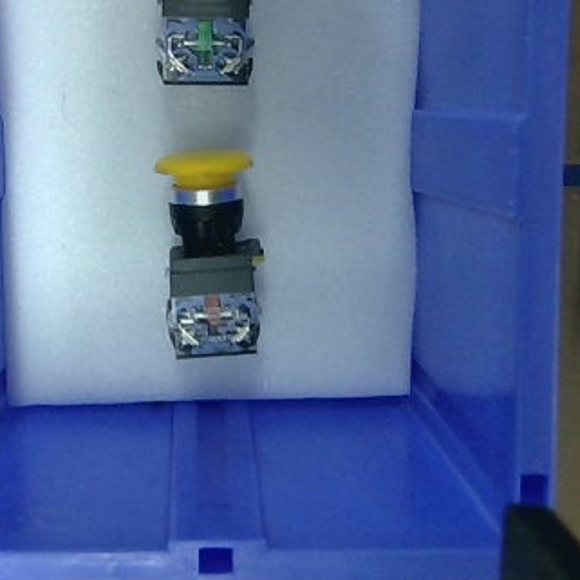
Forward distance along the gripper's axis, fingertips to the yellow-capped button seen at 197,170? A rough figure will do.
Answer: 167 millimetres
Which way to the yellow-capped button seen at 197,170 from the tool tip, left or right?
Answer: left
